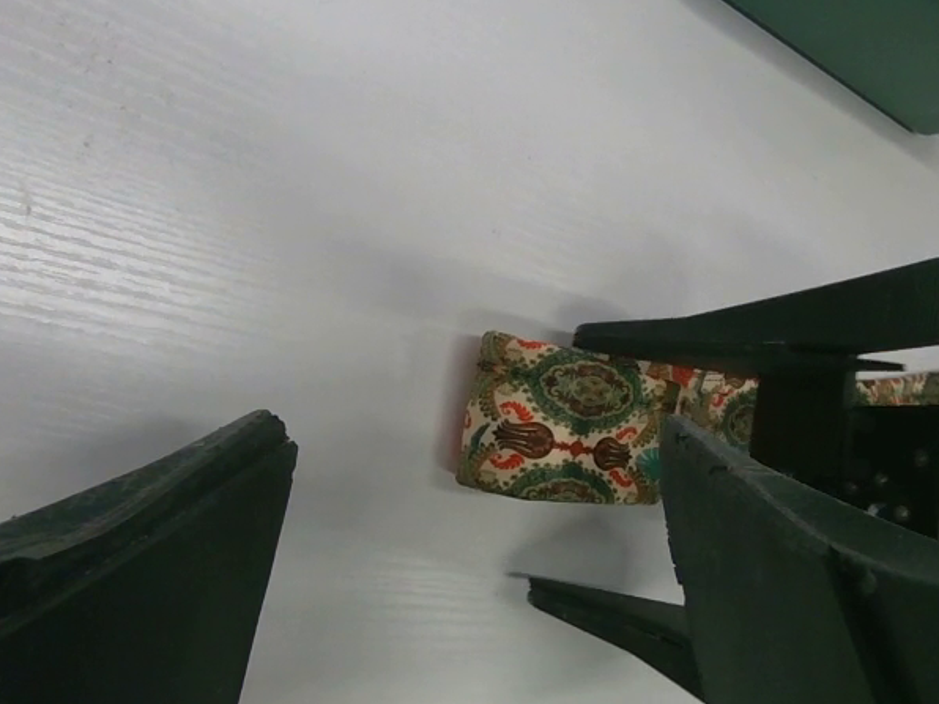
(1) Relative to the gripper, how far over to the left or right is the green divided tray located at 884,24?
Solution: 18.6 centimeters to the right
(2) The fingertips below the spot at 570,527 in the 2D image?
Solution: No
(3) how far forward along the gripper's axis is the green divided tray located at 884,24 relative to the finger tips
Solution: About 24.0 centimeters
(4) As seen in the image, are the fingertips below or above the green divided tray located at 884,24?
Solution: Below
